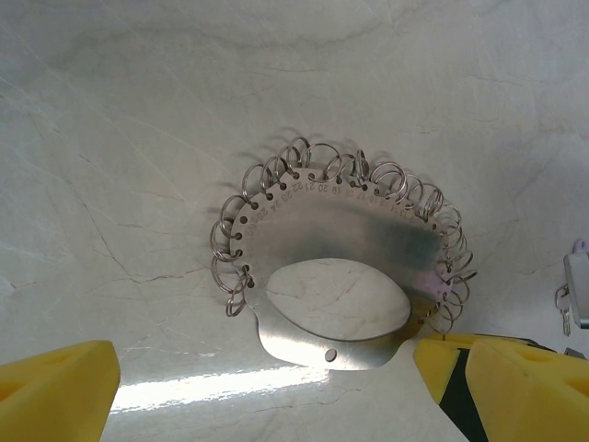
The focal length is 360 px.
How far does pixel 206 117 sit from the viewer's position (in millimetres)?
183

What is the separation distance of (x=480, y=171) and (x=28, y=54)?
0.288 meters

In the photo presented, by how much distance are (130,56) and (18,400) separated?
150mm

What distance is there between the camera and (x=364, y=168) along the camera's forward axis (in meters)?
0.227

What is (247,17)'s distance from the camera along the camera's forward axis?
18.8 cm

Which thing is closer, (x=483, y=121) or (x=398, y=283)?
(x=398, y=283)

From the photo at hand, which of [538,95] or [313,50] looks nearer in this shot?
[313,50]

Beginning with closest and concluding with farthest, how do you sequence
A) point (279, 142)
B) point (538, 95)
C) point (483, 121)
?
point (279, 142) < point (483, 121) < point (538, 95)

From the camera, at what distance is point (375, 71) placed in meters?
0.226

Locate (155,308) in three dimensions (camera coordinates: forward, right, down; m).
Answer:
(0.179, -0.067, 0.043)

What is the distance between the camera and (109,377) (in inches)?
3.56

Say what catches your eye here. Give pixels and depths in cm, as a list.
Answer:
- pale block (578, 275): 34.6 cm
- key (563, 308): 34.3 cm

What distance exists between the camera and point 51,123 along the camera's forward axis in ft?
0.506

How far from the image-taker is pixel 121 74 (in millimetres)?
164

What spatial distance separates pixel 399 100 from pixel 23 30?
203 mm

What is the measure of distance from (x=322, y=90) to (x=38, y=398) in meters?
0.193

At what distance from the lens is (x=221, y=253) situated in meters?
0.191

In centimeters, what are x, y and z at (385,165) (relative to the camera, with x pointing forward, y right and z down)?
(23.5, 6.2, -3.7)
